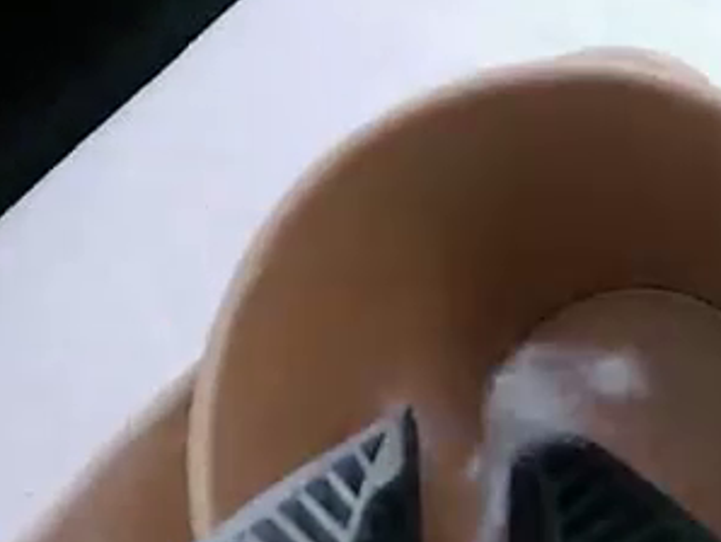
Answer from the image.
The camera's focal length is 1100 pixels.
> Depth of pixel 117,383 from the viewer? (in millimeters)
305 mm.
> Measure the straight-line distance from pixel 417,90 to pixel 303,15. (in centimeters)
4.2 cm.
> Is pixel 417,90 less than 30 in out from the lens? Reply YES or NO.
YES.
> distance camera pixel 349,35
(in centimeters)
29.9 cm.
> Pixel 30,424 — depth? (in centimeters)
31.2 cm.
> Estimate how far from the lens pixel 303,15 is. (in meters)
0.305 m.
